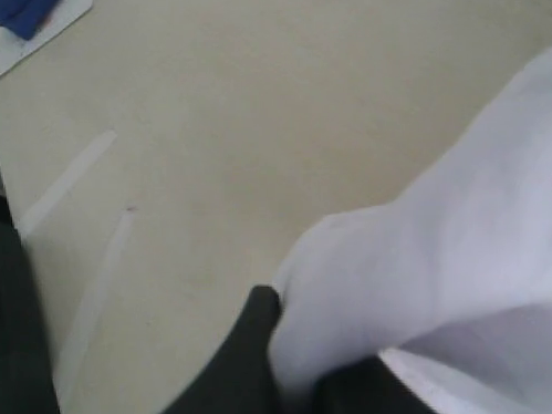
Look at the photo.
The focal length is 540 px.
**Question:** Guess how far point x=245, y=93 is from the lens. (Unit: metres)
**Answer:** 0.333 metres.

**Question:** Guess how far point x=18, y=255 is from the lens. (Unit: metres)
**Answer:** 0.368 metres.

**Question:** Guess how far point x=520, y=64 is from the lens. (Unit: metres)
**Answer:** 0.239 metres.

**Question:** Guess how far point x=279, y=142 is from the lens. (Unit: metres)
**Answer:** 0.300 metres.

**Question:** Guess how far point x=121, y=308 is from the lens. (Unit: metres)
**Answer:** 0.315 metres.

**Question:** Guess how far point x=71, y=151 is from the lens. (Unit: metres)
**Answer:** 0.411 metres.

